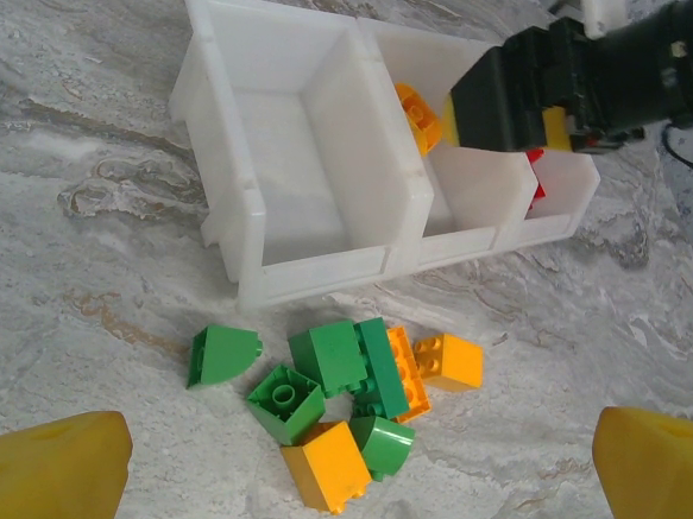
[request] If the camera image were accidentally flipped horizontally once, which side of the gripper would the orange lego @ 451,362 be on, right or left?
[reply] Left
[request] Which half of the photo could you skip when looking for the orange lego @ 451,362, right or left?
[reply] Left
